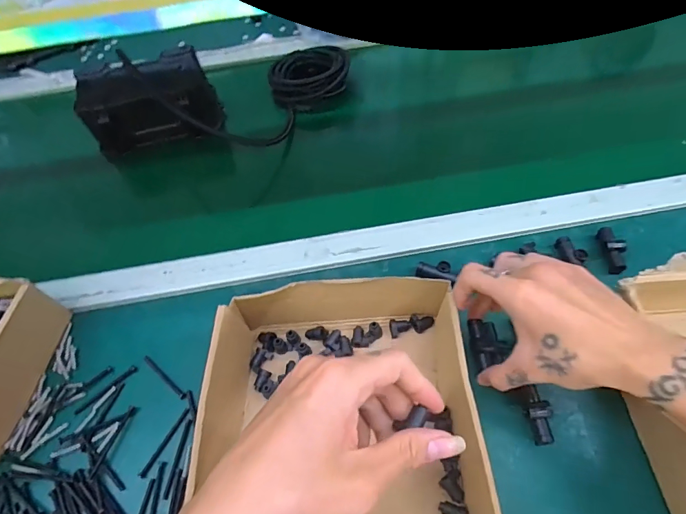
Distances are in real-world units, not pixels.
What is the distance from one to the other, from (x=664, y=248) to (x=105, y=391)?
1.918 ft

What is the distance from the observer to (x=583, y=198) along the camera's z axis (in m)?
0.467

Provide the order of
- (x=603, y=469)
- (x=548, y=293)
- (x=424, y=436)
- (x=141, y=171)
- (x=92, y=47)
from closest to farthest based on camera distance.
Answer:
(x=424, y=436)
(x=548, y=293)
(x=603, y=469)
(x=141, y=171)
(x=92, y=47)

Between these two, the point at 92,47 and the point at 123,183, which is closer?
the point at 123,183

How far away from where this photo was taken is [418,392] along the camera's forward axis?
22.3cm

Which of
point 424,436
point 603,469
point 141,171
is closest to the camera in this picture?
point 424,436

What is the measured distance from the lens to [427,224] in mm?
467

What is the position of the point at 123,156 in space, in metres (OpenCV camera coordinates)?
(-0.306, -0.141, 0.578)

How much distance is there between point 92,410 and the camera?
0.381 meters

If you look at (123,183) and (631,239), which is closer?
(631,239)

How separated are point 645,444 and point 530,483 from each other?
9.8cm

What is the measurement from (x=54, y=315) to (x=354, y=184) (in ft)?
1.556

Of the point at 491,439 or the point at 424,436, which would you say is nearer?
the point at 424,436

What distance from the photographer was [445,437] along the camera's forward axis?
0.703 ft

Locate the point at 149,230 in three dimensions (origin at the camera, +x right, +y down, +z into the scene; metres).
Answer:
(-0.319, -0.044, 0.683)

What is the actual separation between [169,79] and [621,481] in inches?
24.43

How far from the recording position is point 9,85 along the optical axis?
69.8cm

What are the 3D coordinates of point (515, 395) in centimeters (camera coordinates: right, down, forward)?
(15.1, 12.1, 35.2)

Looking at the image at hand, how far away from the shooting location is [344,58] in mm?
600

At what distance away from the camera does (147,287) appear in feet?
1.477

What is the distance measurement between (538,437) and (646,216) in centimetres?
29.0

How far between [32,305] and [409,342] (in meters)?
0.351

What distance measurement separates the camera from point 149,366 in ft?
1.316
